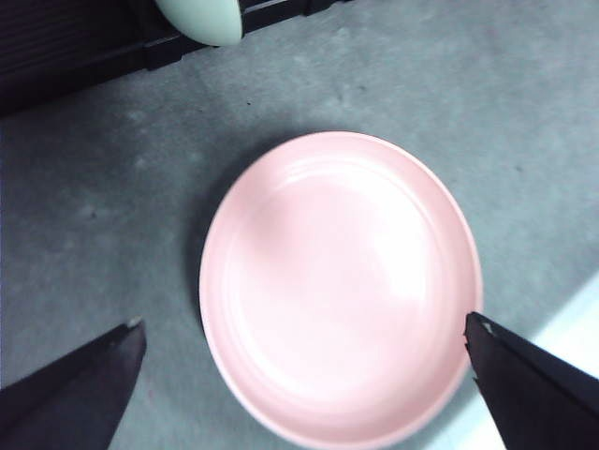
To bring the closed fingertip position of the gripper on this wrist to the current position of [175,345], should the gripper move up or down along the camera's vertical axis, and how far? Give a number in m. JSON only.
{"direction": "down", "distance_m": 0.044}

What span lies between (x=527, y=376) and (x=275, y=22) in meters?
0.305

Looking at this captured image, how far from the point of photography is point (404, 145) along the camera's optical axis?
35.0 cm

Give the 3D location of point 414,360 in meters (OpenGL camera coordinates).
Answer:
(0.076, -0.096, -0.302)

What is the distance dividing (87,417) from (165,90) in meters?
0.235

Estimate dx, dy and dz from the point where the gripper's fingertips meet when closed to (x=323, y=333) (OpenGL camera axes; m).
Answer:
(0.010, -0.043, -0.163)

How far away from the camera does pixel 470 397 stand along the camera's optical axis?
1.090ft

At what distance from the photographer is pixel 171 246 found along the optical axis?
0.270 metres

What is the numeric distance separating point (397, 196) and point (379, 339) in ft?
0.344

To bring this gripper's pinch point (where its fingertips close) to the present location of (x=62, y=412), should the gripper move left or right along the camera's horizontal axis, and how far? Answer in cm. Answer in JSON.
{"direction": "left", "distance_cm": 5.1}

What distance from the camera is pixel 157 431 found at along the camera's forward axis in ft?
0.820

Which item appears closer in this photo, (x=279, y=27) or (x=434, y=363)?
(x=434, y=363)

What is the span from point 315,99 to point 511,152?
0.636 feet

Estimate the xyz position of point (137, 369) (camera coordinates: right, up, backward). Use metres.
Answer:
(-0.047, -0.040, -0.118)

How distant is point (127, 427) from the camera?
24.4 cm

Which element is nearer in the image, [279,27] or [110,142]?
[110,142]

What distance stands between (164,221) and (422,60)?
0.257 m

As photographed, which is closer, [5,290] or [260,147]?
[5,290]

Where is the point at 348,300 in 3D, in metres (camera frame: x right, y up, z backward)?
(0.029, -0.053, -0.297)

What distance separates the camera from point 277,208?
11.25 inches

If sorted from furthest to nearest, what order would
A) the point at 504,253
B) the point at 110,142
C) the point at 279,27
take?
1. the point at 504,253
2. the point at 279,27
3. the point at 110,142

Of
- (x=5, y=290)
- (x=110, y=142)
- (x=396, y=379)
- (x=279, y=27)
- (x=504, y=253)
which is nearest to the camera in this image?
(x=5, y=290)

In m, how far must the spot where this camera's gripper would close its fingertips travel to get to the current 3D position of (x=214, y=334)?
0.137

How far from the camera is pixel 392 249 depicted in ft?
1.036

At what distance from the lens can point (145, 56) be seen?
0.887ft

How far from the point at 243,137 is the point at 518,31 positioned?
310mm

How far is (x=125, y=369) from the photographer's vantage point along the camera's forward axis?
0.363 ft
